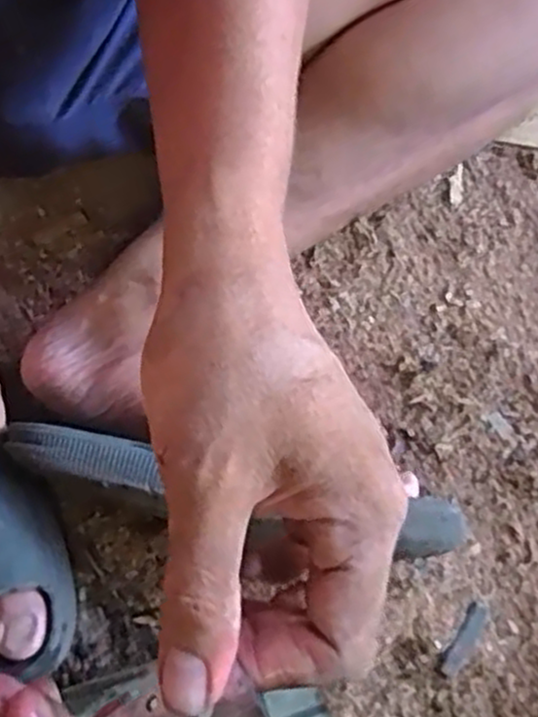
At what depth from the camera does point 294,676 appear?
22.8 centimetres

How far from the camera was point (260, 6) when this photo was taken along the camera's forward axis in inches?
10.83

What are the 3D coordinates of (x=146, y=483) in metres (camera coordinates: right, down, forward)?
(-0.067, 0.068, 0.421)

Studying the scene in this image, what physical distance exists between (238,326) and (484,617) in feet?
1.144

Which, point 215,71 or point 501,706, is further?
point 501,706

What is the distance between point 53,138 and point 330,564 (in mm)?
303

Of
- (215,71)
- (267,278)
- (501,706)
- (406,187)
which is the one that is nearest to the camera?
(267,278)

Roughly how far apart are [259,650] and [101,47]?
1.031 ft

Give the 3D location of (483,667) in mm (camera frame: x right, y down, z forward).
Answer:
(130, 188, 487)

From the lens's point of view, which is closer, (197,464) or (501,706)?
(197,464)

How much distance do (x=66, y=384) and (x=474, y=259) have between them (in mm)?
304

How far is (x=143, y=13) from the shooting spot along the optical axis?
0.317 m

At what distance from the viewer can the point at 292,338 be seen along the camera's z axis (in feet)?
0.771

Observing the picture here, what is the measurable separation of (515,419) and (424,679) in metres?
0.178

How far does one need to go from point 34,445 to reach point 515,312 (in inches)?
13.50

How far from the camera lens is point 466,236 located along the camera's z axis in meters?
0.572

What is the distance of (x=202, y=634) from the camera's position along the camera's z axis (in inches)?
8.55

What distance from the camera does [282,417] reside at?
22.5 cm

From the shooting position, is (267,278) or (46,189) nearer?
(267,278)

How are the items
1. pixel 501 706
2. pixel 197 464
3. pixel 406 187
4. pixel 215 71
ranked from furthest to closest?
pixel 406 187 → pixel 501 706 → pixel 215 71 → pixel 197 464

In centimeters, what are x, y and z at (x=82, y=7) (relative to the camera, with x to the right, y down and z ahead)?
(-9.1, -17.2, 36.9)

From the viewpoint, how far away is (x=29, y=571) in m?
0.448

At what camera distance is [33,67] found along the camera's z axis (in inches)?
14.83
